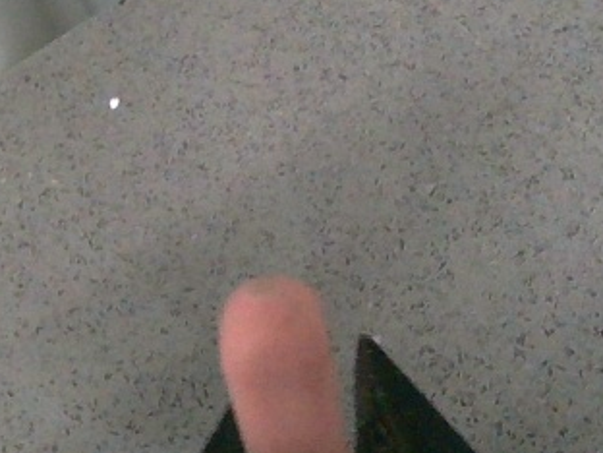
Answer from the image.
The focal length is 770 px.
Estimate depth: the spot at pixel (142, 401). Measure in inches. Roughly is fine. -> I'd estimate 11 inches.
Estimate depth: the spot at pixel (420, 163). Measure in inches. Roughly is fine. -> I'd estimate 12 inches.
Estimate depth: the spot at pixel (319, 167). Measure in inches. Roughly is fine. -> I'd estimate 12 inches.
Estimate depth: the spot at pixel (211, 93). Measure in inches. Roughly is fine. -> I'd estimate 12 inches.
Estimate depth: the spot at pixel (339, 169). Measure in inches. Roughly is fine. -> I'd estimate 12 inches.
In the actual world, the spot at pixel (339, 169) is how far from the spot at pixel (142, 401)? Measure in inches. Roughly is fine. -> About 4 inches, straight-line.
